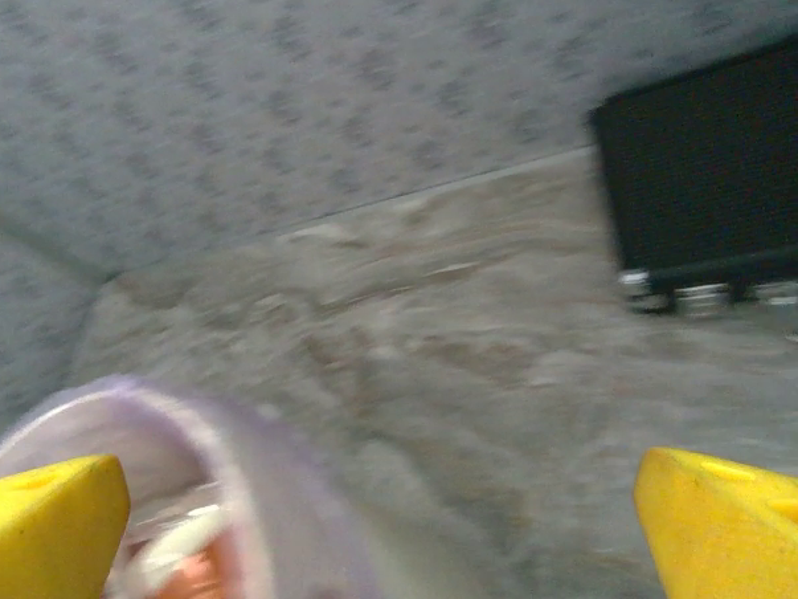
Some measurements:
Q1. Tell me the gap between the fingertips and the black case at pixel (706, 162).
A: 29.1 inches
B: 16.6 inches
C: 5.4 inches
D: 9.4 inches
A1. B

